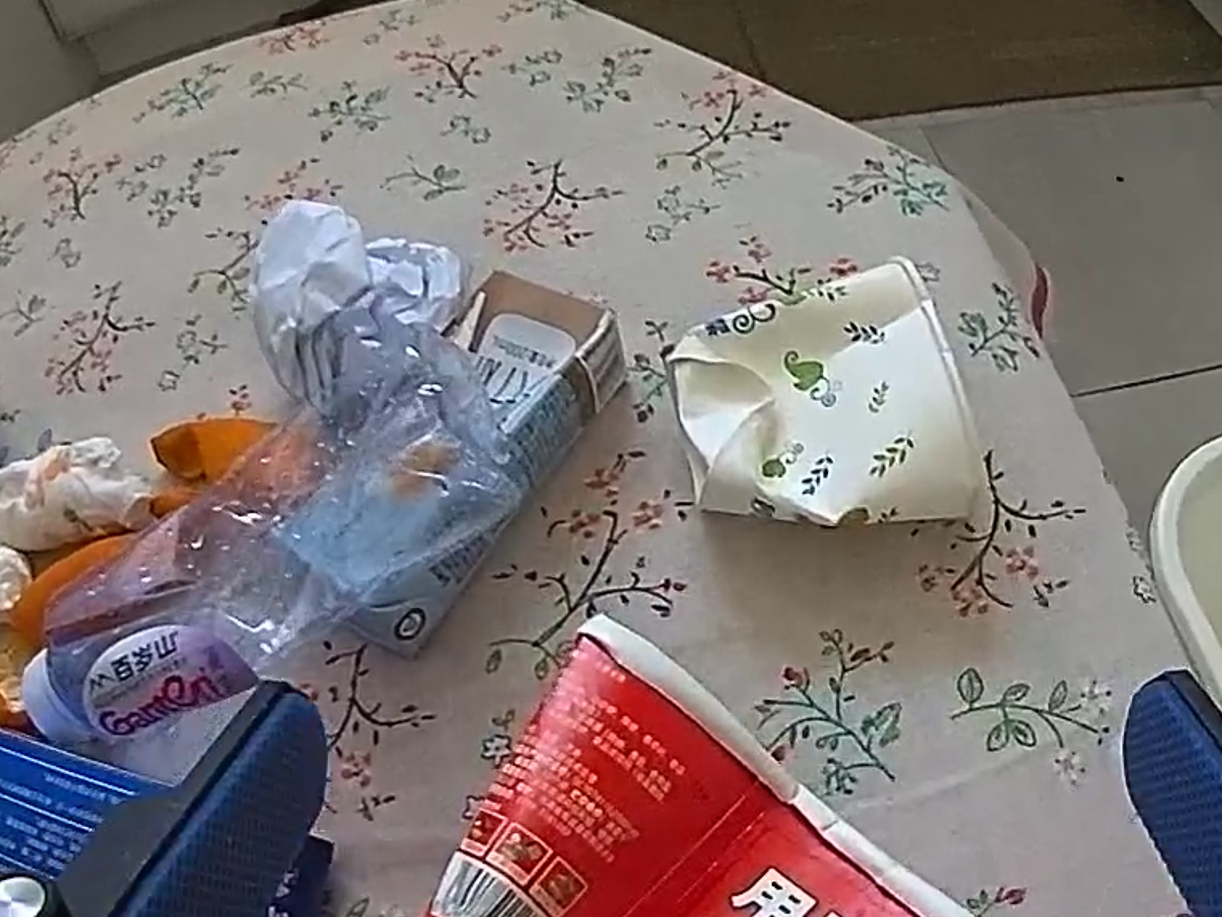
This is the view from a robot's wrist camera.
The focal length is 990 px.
Operator: To grasp the crushed white paper cup at pixel (820, 407), what opening width is needed (inches)? Tell me briefly.
Robot: Close to 3.1 inches.
Operator: Tell me the distance from the camera to the crushed white paper cup at pixel (820, 407). Use inches. Answer in a sentence.
Robot: It's 11.4 inches away.
